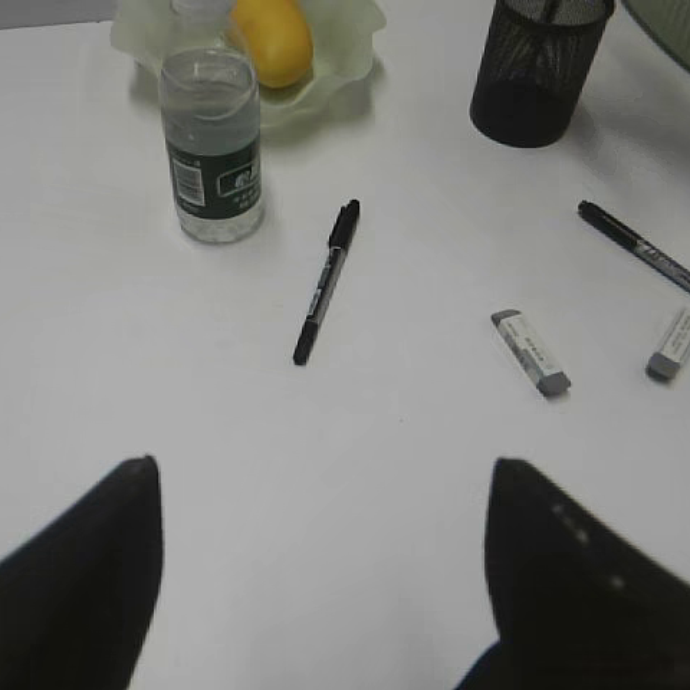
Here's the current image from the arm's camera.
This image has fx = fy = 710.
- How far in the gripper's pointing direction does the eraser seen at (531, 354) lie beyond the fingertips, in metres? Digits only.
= 0.283
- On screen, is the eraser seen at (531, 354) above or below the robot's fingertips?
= above
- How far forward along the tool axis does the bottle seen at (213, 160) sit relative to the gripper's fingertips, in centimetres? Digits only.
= 32.4
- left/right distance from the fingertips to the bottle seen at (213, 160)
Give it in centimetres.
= left: 6.0
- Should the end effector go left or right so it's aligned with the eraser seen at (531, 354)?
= right
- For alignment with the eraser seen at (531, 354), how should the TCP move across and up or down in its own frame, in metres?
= right: 0.128, then down: 0.095
